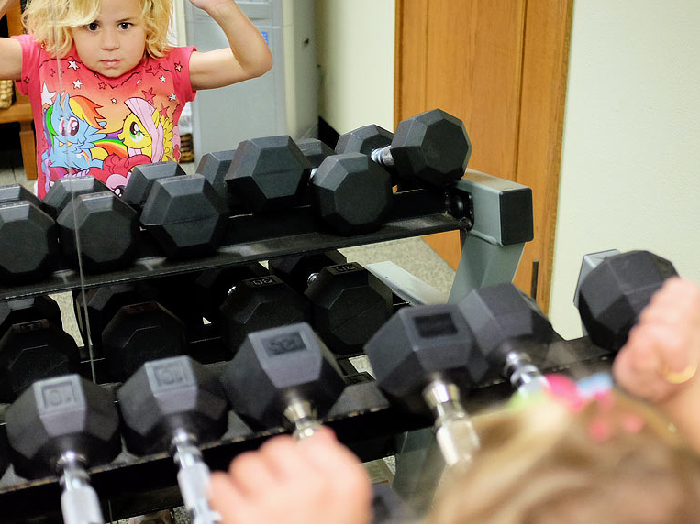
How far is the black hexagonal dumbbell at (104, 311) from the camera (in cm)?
112.7
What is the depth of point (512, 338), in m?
0.788
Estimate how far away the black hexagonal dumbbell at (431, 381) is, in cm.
75.4
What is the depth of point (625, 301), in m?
0.815
